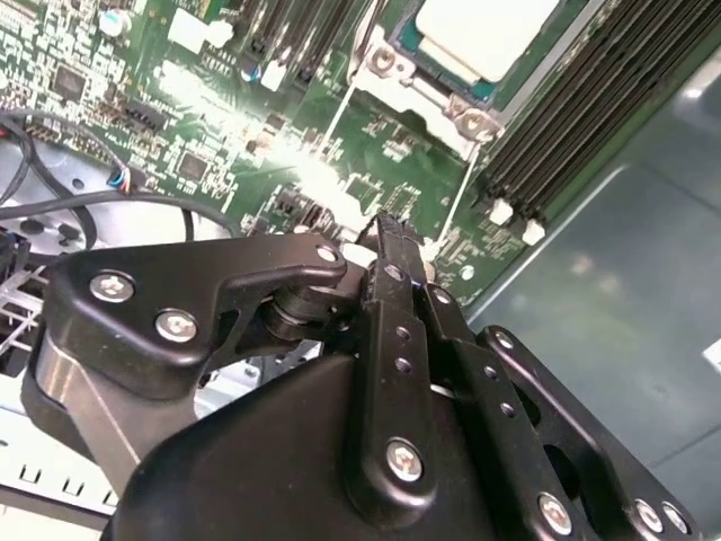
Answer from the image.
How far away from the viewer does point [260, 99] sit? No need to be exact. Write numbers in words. eight inches
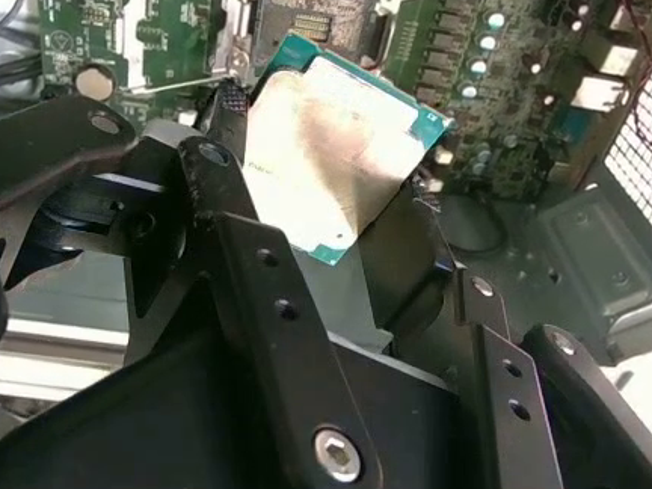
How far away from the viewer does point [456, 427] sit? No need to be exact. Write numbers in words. three inches
